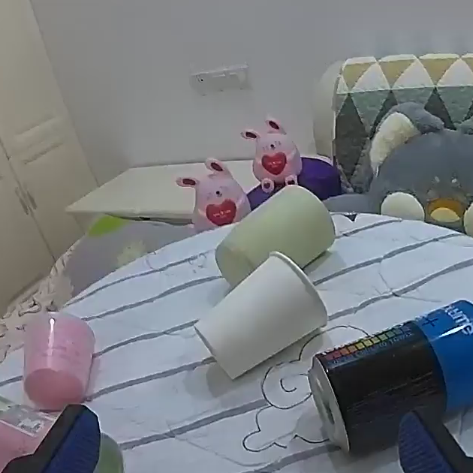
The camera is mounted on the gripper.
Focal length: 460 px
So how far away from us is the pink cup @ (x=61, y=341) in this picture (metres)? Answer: Its depth is about 0.378 m.
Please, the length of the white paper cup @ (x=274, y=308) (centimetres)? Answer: Probably 8.9 cm.
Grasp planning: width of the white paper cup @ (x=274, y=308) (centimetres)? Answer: The white paper cup @ (x=274, y=308): about 5.9 cm.
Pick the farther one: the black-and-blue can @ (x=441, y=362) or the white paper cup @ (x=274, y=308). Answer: The more distant is the white paper cup.
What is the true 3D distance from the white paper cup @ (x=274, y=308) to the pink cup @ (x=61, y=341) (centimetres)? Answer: They're about 18.7 cm apart.
